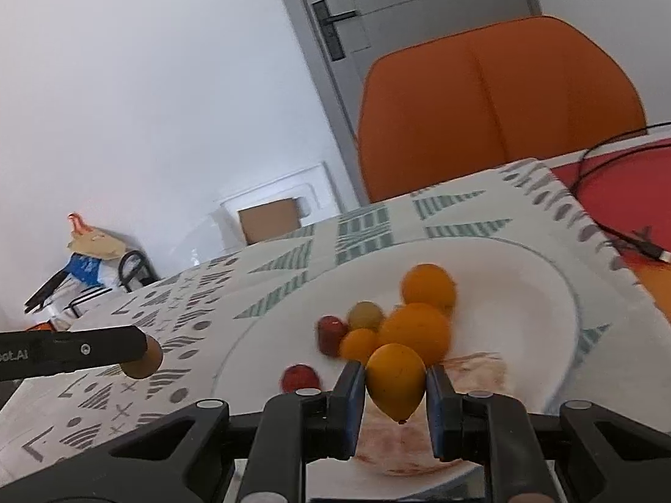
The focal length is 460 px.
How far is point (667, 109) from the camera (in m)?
0.937
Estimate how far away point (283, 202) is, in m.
1.711
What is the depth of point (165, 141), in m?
1.613
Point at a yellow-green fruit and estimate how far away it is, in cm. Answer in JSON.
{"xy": [367, 314], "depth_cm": 28.5}
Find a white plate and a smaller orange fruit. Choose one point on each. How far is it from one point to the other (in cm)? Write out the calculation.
White plate: pixel (516, 305), depth ≈ 24.9 cm
Smaller orange fruit: pixel (424, 283), depth ≈ 27.1 cm
Offset across the image ≈ 5.2 cm
Depth offset = 27.1 − 24.9 = 2.2 cm
Distance = √(offset across the image² + depth offset²) = √(5.2² + 2.2²) = 5.6 cm
